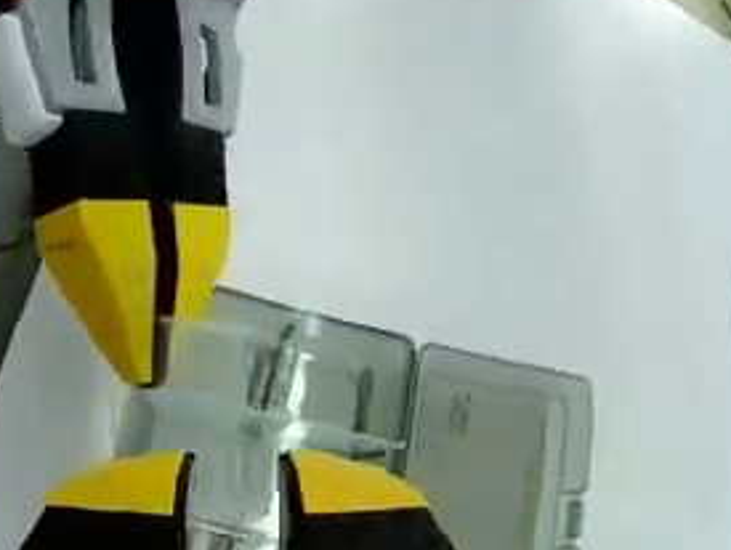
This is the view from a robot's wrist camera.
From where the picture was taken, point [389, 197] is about 0.366 metres away.
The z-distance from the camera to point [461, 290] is 0.357 metres.
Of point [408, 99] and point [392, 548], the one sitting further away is point [408, 99].
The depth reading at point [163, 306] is 0.133 metres.
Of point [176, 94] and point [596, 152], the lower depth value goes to point [176, 94].
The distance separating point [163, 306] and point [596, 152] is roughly 0.442 metres.
